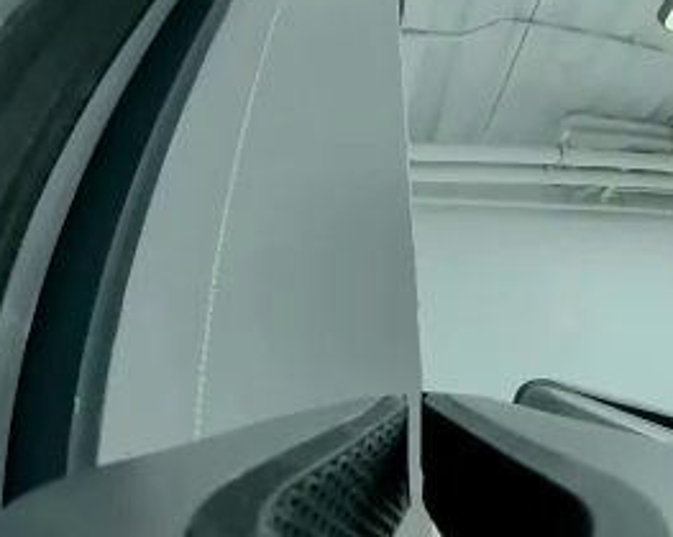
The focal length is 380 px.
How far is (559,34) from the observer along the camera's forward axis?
1426 millimetres

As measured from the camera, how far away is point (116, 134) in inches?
11.76

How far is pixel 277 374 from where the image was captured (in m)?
0.27

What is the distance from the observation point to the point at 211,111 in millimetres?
362

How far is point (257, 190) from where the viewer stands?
0.33 metres

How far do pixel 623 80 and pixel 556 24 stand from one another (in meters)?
0.63

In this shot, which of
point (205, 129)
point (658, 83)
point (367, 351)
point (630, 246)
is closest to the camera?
point (367, 351)

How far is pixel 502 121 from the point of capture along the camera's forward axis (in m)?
2.05

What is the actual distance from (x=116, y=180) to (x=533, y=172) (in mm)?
2060

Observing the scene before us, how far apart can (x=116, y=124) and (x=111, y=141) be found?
0.064 ft

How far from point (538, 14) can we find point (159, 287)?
1.87 meters

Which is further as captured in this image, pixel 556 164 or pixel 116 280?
pixel 556 164

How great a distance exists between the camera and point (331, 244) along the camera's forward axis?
30.5 cm

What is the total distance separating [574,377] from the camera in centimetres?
204.3

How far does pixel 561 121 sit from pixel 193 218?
237.4 centimetres

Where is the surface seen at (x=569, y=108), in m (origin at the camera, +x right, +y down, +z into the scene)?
(1.357, -0.929, 1.875)

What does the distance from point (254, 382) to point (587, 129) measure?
2416 mm

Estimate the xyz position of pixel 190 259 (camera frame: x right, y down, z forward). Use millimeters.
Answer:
(-113, -5, 300)

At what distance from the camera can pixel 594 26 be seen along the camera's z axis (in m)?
1.34

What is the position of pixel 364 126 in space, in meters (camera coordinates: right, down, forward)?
(0.024, -0.136, 0.354)

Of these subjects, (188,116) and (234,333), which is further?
(188,116)

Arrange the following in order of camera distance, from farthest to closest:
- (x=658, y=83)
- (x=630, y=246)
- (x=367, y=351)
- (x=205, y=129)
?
(x=630, y=246), (x=658, y=83), (x=205, y=129), (x=367, y=351)
